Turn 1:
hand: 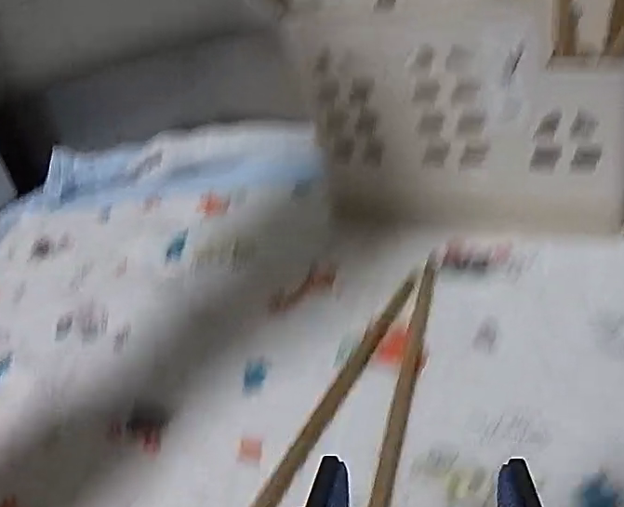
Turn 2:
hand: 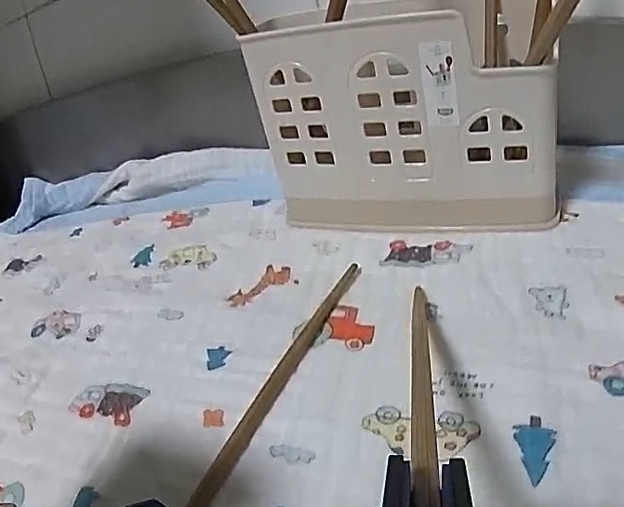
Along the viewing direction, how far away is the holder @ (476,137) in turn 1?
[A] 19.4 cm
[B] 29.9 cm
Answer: B
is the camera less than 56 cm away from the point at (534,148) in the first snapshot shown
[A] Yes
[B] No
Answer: A
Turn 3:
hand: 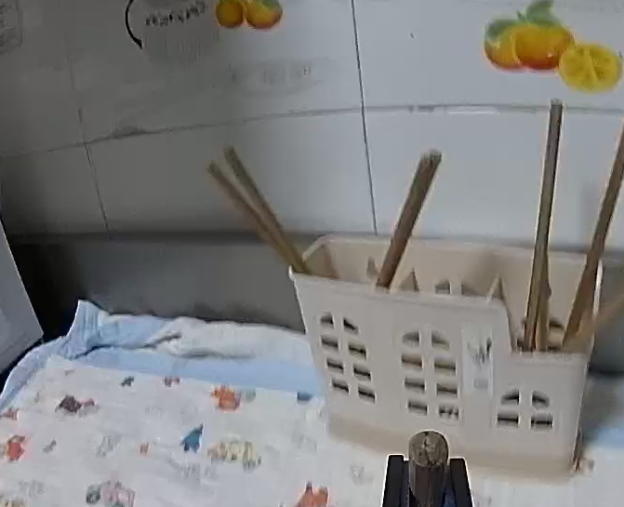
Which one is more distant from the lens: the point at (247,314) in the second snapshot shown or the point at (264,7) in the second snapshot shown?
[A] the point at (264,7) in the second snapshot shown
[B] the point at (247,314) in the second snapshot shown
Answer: A
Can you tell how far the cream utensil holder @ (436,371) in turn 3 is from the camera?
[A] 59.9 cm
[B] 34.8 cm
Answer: B
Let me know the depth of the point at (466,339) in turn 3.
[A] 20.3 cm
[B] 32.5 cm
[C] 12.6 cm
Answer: B
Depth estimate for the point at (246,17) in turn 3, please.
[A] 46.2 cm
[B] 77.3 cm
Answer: A
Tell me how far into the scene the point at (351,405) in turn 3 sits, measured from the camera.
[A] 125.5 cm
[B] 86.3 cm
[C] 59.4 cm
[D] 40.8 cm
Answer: D
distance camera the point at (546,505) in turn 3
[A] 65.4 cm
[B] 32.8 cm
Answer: B
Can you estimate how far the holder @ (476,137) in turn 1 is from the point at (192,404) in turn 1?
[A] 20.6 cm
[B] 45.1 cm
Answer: A
